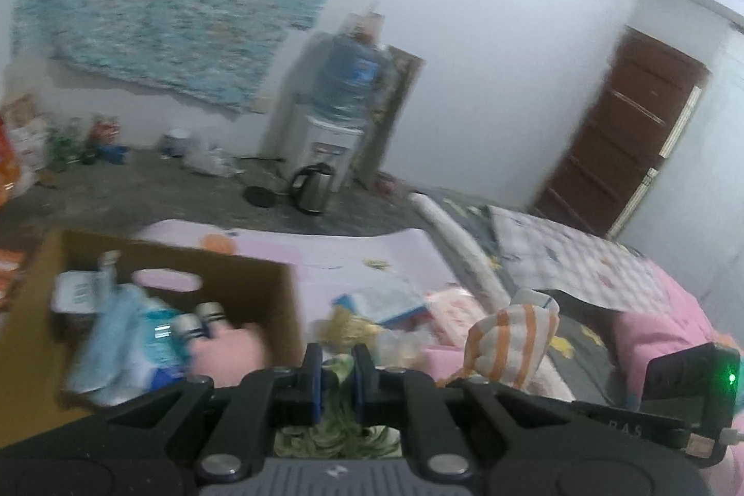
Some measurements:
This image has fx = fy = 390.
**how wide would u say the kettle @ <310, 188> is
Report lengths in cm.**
18.8 cm

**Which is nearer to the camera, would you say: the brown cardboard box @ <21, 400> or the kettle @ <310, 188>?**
the brown cardboard box

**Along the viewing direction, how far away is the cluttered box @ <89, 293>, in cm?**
35.6 cm

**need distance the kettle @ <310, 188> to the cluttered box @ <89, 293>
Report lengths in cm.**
139.3 cm

